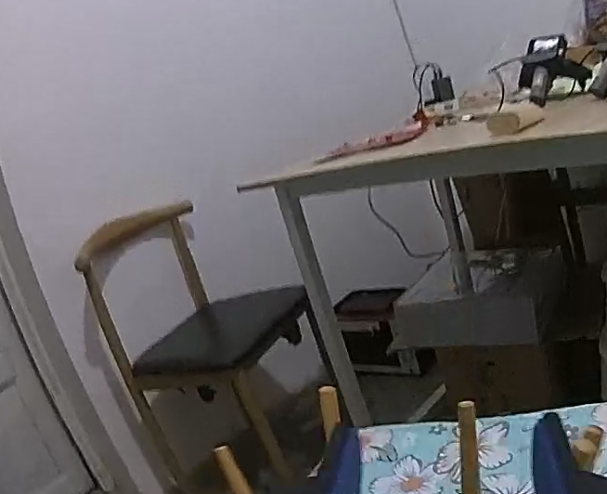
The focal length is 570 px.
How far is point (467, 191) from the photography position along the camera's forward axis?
1593 millimetres

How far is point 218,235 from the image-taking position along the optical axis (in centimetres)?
164.7

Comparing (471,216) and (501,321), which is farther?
(471,216)

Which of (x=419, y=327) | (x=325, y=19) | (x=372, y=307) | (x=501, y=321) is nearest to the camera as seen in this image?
(x=501, y=321)

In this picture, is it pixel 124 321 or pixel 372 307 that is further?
pixel 372 307

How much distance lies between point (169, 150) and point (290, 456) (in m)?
0.884

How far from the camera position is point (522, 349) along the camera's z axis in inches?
40.20

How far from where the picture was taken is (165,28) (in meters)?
1.537

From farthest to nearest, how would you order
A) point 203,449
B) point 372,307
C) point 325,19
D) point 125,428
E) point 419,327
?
point 325,19 → point 372,307 → point 203,449 → point 125,428 → point 419,327

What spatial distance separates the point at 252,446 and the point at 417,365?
1.773ft

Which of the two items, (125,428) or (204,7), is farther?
(204,7)

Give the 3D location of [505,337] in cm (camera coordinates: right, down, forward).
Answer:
(37.9, 17.1, 102.4)

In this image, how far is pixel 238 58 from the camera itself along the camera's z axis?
5.612 feet

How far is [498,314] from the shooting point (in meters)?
1.020

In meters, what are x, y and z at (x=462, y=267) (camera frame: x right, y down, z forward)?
(0.352, 0.045, 1.236)

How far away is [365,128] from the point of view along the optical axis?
208.8 centimetres

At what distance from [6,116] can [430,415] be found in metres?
1.304

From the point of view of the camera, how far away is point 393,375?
1704 millimetres

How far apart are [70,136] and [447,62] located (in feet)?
4.825

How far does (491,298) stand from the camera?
102.8cm

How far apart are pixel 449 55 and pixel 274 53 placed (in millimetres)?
749

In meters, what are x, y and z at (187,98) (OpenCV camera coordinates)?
(-0.346, -0.421, 1.587)

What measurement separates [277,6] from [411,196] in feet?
2.792
